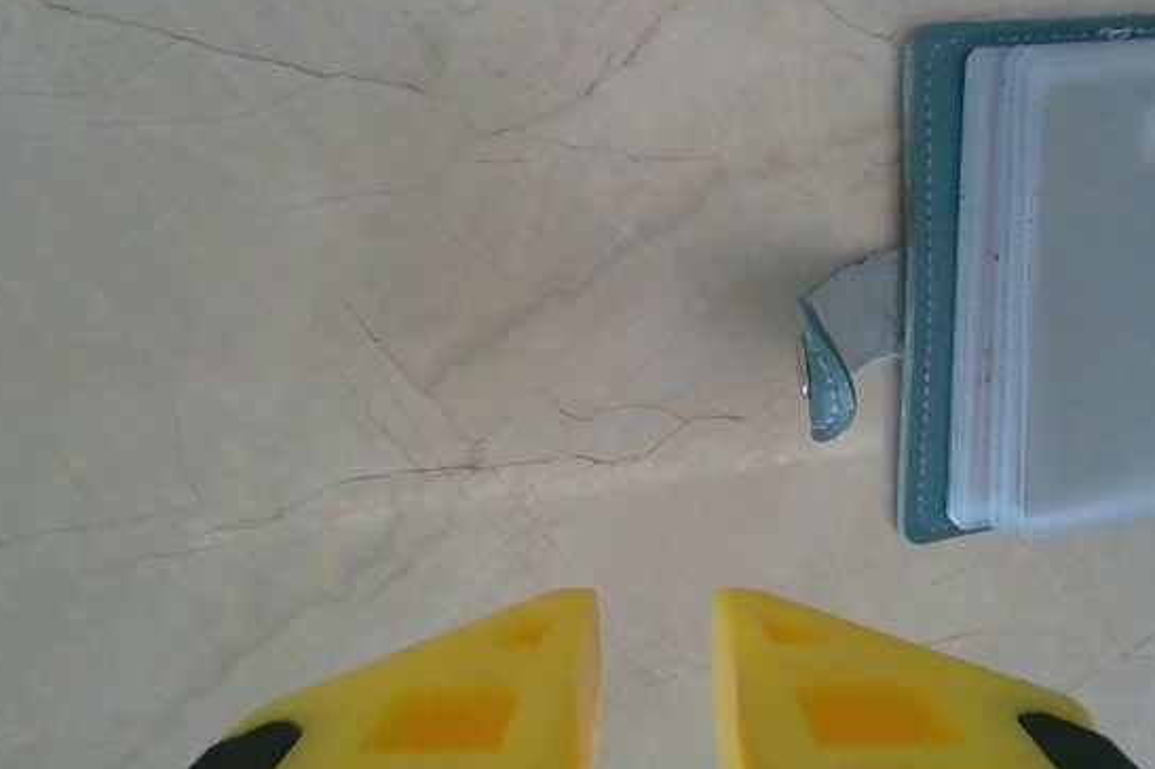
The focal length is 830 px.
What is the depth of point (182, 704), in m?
0.151
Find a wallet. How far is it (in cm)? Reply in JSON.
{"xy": [1105, 305], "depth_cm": 16.3}
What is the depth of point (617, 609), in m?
0.166
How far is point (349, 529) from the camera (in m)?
0.150
